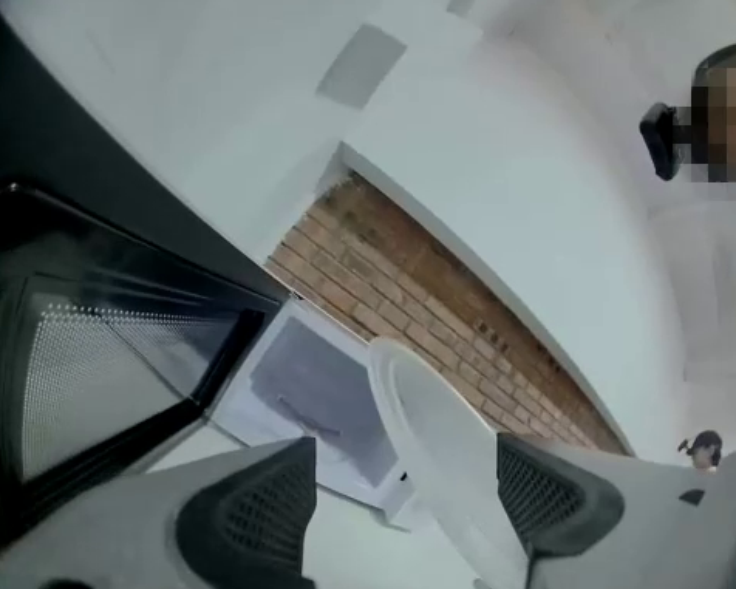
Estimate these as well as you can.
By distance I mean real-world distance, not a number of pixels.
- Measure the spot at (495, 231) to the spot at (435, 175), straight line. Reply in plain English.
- approx 25.3 centimeters
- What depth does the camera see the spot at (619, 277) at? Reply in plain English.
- The camera is 78.6 centimeters from the spot at (619, 277).
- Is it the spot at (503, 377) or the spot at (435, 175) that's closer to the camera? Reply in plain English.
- The nearer one is the spot at (435, 175).
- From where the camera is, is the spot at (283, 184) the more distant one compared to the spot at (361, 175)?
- no
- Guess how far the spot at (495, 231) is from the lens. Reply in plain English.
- The camera is 66.2 centimeters from the spot at (495, 231).
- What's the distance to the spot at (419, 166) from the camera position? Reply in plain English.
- It's about 63.7 centimeters away.
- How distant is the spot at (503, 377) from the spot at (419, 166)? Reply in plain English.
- 81.4 centimeters or so.
